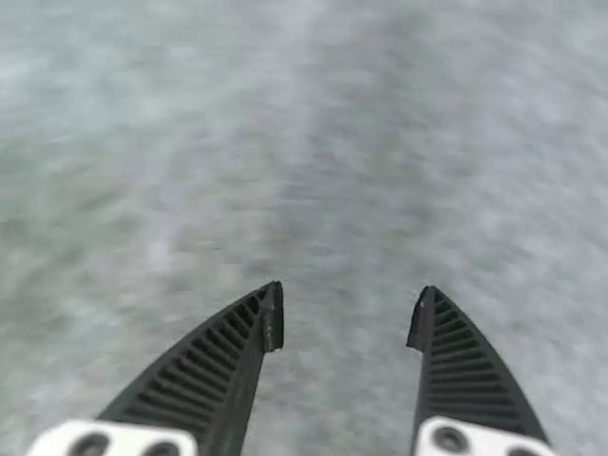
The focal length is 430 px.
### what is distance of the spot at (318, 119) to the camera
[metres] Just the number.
0.165

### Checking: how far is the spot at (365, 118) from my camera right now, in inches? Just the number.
6.6

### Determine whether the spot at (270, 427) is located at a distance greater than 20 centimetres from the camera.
No

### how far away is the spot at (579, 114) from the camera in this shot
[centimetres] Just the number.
17.1

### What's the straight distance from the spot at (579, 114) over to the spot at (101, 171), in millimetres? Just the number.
186

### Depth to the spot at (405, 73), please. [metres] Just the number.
0.167

